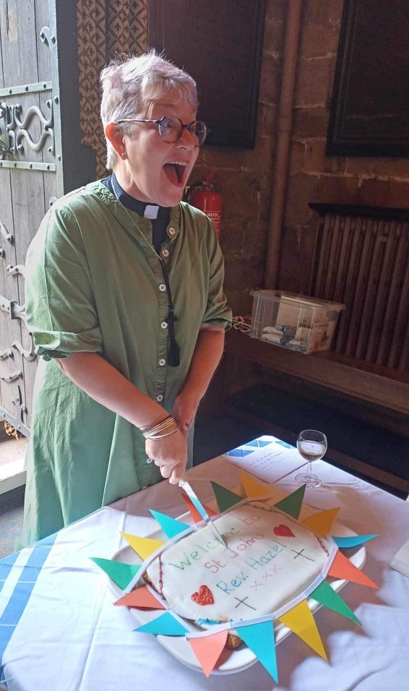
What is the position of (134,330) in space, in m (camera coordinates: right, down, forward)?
(-0.15, -0.03, 1.04)

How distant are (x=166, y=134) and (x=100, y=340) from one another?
423mm

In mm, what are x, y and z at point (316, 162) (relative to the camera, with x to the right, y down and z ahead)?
(599, -972, 2572)

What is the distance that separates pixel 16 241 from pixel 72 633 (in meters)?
1.70

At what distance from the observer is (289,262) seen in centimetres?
281

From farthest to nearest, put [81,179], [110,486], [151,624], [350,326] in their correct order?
[350,326]
[81,179]
[110,486]
[151,624]

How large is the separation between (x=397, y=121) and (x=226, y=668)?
2.30 meters

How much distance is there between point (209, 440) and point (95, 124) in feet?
5.74

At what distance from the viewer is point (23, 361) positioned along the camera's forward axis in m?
2.15

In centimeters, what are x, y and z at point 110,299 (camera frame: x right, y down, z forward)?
(-19, -9, 98)

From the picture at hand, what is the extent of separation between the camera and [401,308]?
226cm

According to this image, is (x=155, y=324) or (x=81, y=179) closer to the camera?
(x=155, y=324)

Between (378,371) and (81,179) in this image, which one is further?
(378,371)

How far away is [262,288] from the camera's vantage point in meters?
2.93

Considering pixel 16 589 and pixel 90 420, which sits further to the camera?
pixel 90 420

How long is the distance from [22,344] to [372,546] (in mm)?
1705

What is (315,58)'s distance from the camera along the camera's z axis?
2455mm

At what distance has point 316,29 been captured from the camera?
95.3 inches

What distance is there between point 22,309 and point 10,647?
1617 millimetres

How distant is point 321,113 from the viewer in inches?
97.9

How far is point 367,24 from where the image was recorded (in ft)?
7.23

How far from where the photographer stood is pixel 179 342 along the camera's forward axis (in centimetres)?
113

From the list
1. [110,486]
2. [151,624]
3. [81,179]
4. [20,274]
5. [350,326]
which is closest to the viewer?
[151,624]
